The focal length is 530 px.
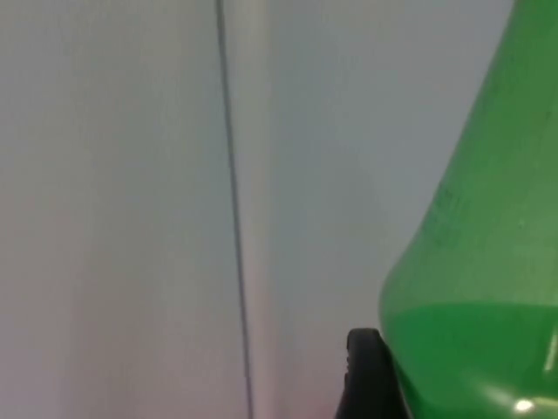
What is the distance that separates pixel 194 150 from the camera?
0.27 metres

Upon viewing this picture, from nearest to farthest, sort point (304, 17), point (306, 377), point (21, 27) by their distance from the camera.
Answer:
point (21, 27) < point (304, 17) < point (306, 377)

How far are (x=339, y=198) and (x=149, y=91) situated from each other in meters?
0.11

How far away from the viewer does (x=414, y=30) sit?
0.27 meters

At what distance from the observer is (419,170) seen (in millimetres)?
270

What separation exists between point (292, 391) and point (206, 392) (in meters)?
0.05

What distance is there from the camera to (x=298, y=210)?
0.910 ft

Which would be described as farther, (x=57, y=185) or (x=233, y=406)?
(x=233, y=406)

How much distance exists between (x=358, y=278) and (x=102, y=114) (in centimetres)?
15.2

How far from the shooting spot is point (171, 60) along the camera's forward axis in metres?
0.26

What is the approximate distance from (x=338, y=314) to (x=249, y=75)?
135 millimetres

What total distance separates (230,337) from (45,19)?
0.572ft

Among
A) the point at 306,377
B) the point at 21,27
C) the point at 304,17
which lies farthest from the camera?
the point at 306,377

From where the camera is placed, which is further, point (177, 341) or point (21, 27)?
point (177, 341)

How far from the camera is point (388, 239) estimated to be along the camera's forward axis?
0.28 m

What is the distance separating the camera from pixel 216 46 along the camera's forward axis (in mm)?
264

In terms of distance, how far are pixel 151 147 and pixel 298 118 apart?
75 mm

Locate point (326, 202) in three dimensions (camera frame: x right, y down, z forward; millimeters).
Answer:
(23, -8, 277)

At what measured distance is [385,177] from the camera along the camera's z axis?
27.3 centimetres

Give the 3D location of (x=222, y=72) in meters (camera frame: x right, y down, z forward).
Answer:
(-0.031, -0.075, 0.276)

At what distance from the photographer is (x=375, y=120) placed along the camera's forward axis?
27.1 cm

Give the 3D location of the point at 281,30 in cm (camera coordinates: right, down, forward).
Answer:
(-0.1, -9.4, 27.0)
